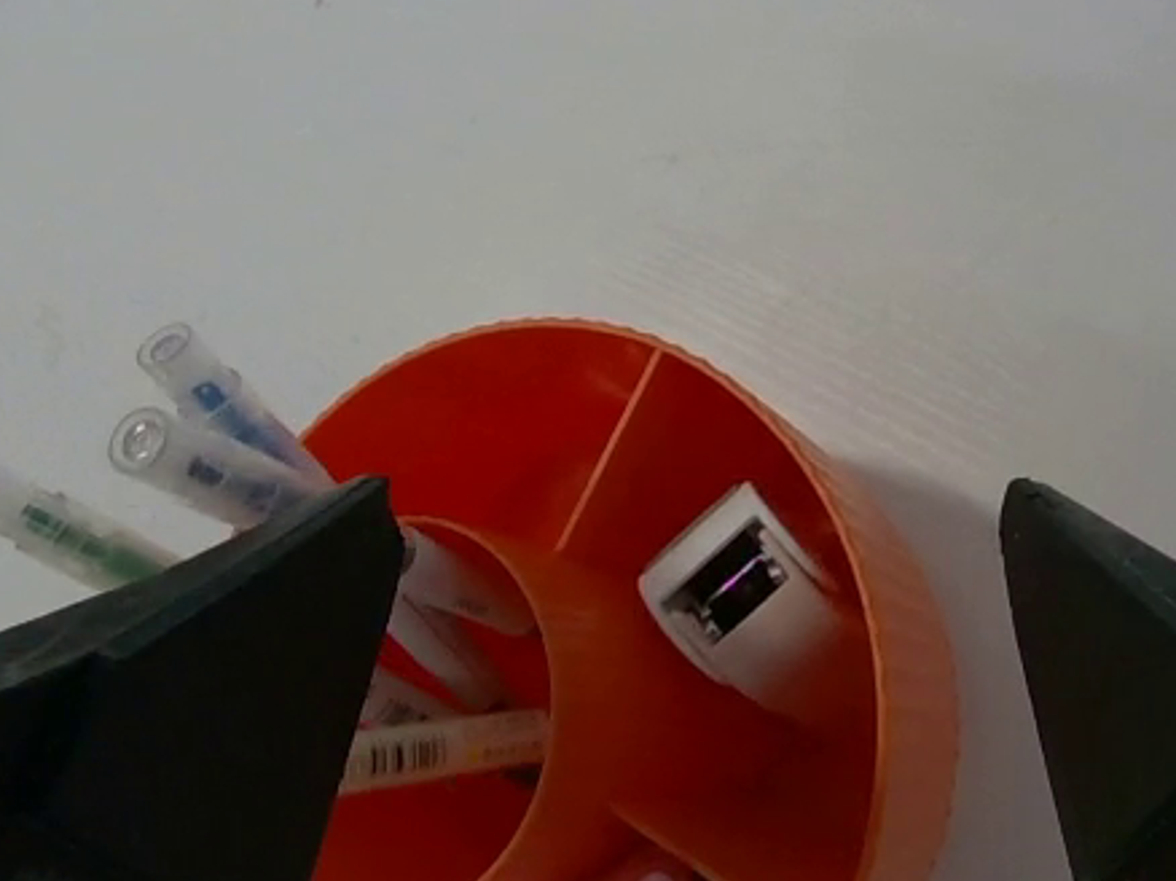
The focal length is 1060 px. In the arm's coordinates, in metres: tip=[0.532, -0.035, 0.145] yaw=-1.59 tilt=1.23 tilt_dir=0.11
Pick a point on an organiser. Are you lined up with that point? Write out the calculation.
Organiser: pixel (898, 632)
Where the gripper would land if lowered vertically: (773, 543)
Error right in the image ≈ 0.018 m
Error up in the image ≈ -0.014 m
Image right, in the arm's axes = (cos(yaw), sin(yaw)) = (cos(-1.59), sin(-1.59)) = (-0.019, -1.000)
Image up, in the arm's axes = (-sin(yaw), cos(yaw)) = (1.000, -0.019)
Move = error right × image right + error up × image up = 0.018 × (-0.019, -1.000) + (-0.014) × (1.000, -0.019) = (-0.014, -0.018) m
New position = tip + move = (0.532, -0.035) + (-0.014, -0.018) = (0.518, -0.053) m
Length of the move = √((-0.014)² + (-0.018)²) = 0.023 m
Lined up (within 0.02 m)? 0.023 ≥ 0.02, so no
